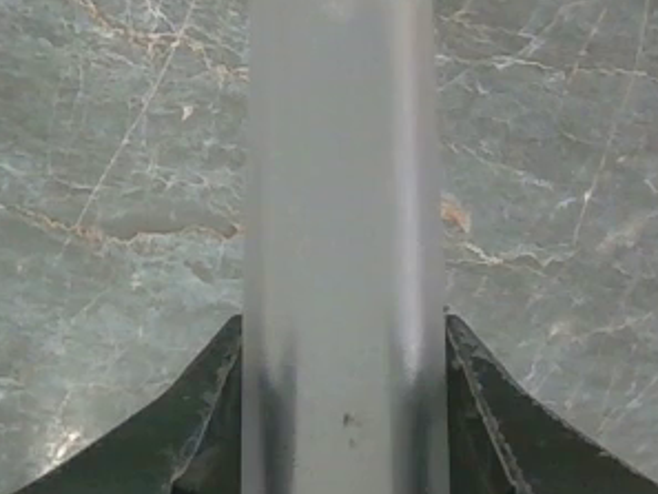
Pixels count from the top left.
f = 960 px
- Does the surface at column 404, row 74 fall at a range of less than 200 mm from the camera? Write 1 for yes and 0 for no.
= 1
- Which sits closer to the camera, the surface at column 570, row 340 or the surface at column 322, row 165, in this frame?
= surface at column 322, row 165
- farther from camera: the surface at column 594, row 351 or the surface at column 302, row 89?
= surface at column 594, row 351
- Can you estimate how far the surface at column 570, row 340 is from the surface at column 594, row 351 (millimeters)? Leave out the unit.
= 16
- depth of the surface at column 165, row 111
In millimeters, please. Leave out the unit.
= 261
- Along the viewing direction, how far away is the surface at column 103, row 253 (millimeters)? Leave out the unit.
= 282
